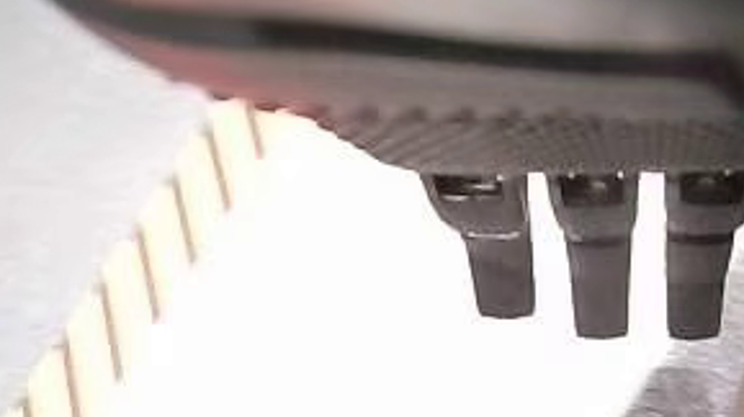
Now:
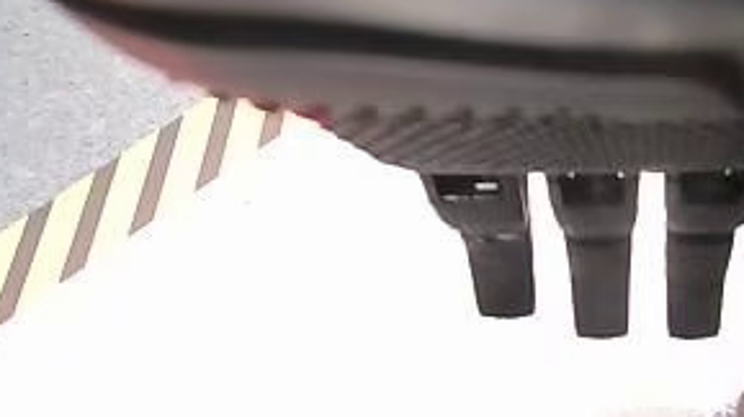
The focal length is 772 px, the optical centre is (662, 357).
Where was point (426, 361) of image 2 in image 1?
[415, 406]
